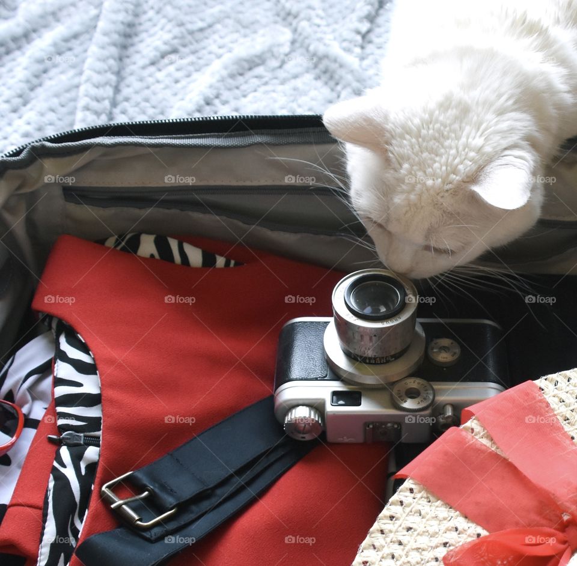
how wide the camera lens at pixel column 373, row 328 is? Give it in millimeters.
52 millimeters
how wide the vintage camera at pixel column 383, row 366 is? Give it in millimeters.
131 millimeters
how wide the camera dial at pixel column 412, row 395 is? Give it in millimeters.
24 millimeters
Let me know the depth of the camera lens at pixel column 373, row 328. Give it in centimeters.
The camera lens at pixel column 373, row 328 sits about 51.8 centimeters away.
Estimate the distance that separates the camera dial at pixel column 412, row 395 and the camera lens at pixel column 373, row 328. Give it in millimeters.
It comes to 50 millimeters.
